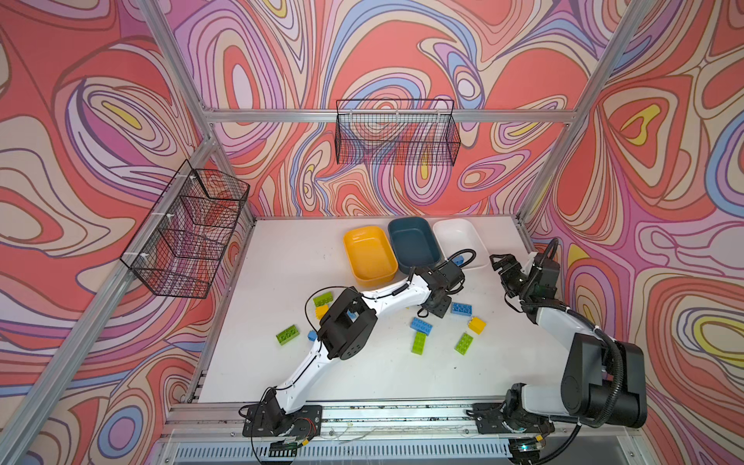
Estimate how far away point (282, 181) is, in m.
1.147
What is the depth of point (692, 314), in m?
0.602
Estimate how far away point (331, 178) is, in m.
1.146
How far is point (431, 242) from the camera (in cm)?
108.3
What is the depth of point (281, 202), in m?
1.229
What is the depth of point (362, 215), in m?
1.283
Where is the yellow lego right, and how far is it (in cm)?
(476, 324), 90.9 cm
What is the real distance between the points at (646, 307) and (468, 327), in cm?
44.2
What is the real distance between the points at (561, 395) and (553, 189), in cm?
84.6
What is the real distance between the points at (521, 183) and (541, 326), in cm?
73.2
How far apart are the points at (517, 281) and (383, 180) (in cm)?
63.1
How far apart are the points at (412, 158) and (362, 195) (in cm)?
26.0
